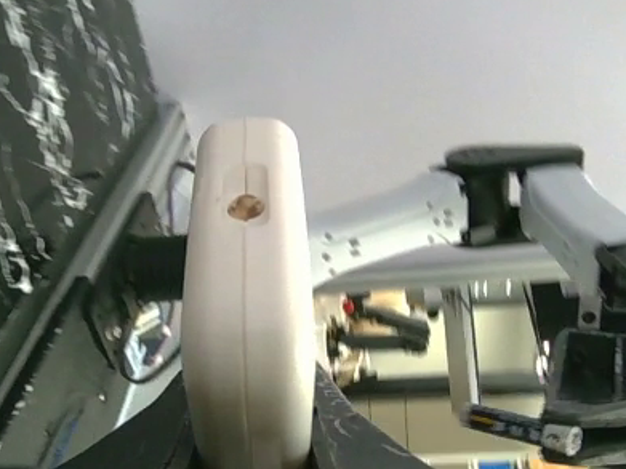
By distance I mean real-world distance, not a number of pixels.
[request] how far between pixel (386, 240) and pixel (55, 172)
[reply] 11.5 in
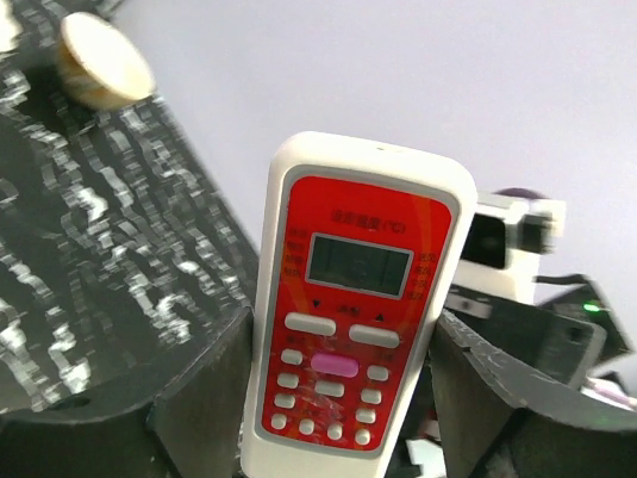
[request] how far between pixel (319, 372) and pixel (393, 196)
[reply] 2.2 in
